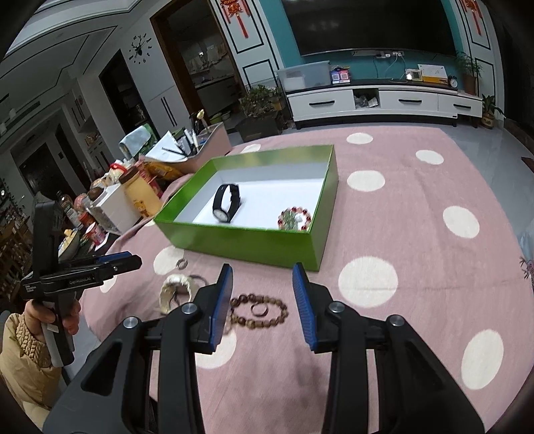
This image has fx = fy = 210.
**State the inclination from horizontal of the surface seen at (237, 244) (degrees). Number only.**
89

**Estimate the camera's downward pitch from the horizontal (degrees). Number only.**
39

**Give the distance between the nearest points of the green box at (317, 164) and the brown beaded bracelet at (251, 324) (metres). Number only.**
0.042

